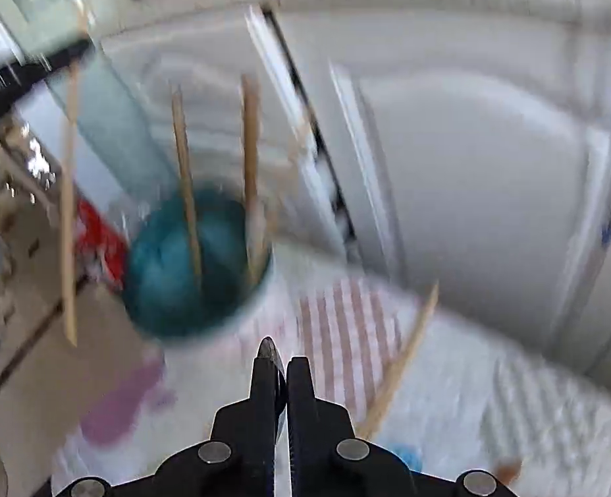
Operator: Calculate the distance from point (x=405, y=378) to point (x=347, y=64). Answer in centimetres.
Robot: 31.8
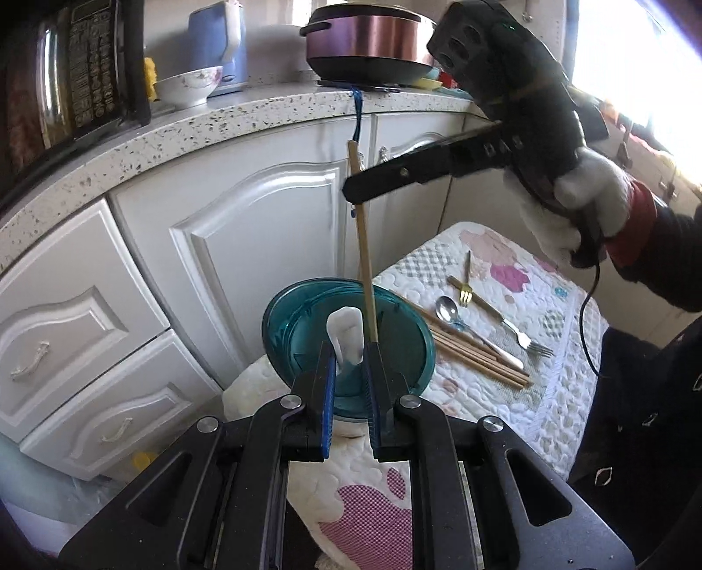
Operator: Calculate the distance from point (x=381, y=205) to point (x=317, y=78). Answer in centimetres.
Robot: 54.8
